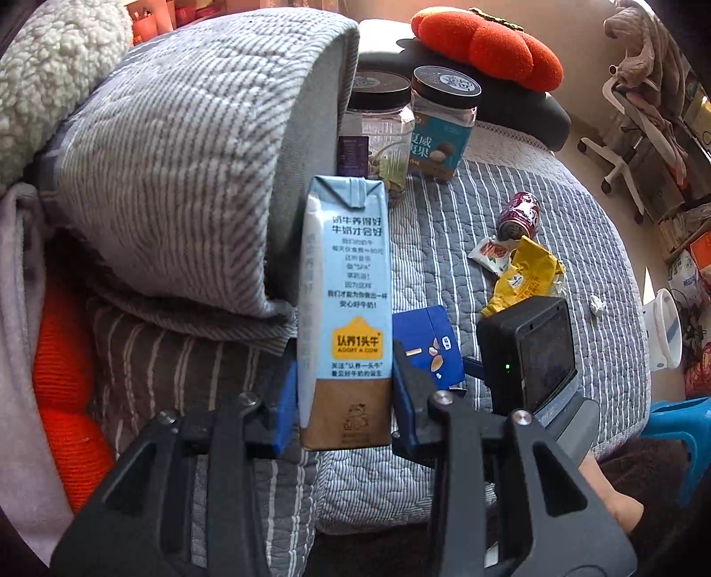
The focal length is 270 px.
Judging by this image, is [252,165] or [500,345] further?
[500,345]

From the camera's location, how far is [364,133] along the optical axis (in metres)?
0.259

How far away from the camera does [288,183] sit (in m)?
0.102

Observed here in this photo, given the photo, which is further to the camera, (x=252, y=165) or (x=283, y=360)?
(x=283, y=360)

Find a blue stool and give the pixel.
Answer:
(680, 431)

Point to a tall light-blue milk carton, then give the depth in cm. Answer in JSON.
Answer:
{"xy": [345, 284], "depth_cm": 10.5}

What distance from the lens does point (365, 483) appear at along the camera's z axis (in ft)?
0.711

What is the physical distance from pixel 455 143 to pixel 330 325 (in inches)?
12.73

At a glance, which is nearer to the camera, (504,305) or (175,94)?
(175,94)

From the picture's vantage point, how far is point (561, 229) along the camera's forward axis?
362 millimetres

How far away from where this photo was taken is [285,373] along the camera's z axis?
3.64 inches

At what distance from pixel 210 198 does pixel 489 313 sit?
31.0 cm

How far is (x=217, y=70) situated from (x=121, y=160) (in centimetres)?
4.6

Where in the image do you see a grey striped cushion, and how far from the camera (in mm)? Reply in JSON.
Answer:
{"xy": [178, 156], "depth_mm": 66}

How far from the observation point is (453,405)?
0.073 meters

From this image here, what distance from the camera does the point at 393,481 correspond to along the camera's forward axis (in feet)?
0.710

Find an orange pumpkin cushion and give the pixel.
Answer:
(489, 45)

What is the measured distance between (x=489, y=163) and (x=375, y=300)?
45.0 cm

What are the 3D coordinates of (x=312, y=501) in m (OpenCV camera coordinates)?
(-0.023, 0.166, 0.153)

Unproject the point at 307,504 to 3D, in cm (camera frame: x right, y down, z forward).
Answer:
(-2.5, 16.0, 14.3)

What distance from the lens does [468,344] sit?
28.4cm

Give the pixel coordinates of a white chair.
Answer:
(610, 155)
